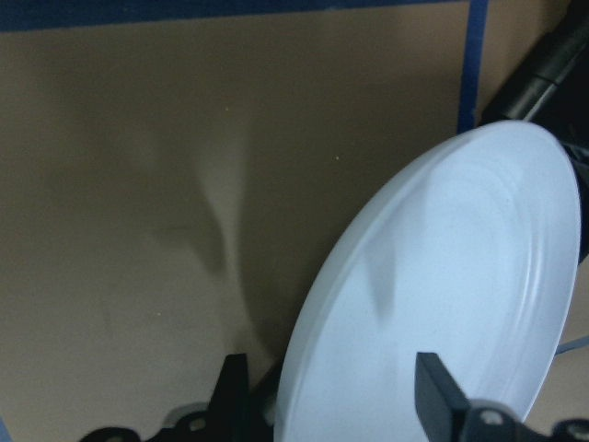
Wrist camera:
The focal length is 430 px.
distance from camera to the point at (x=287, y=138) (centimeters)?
Estimated at 18.4 centimeters.
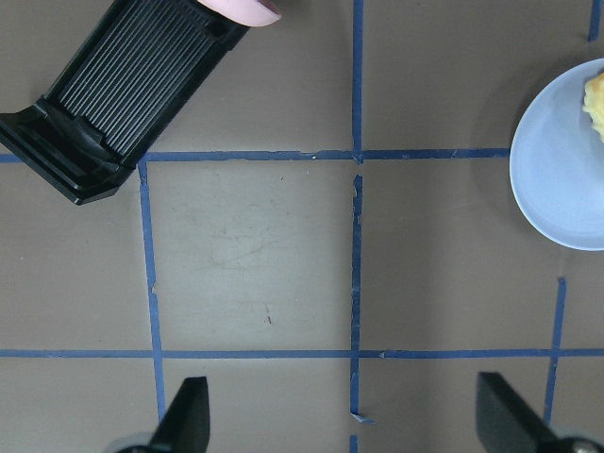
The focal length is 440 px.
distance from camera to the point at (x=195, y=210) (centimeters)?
Estimated at 49.9 centimeters.
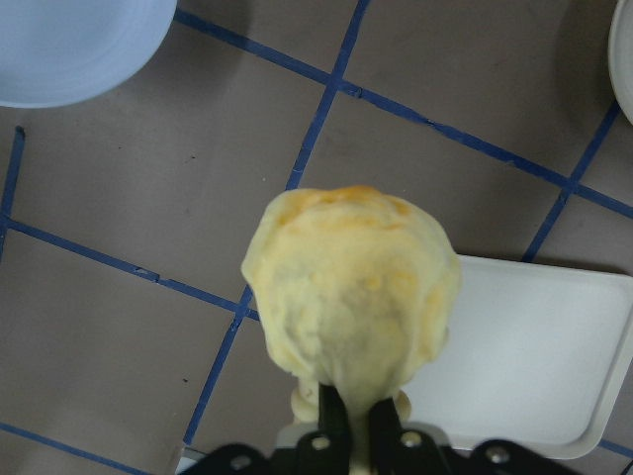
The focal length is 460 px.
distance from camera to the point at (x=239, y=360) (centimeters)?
Estimated at 48.1 centimeters.
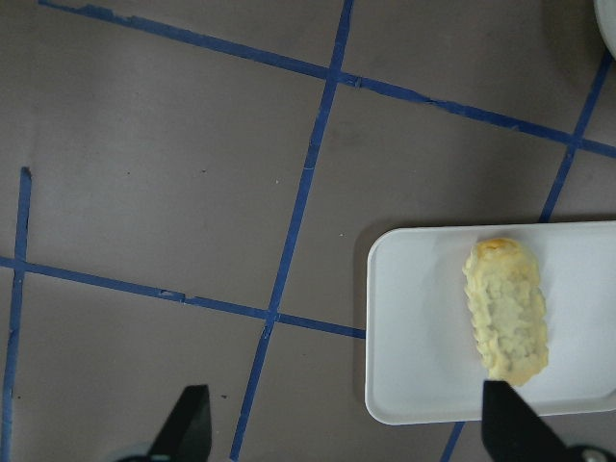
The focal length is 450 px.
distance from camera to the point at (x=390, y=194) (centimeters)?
Estimated at 42.1 centimeters.
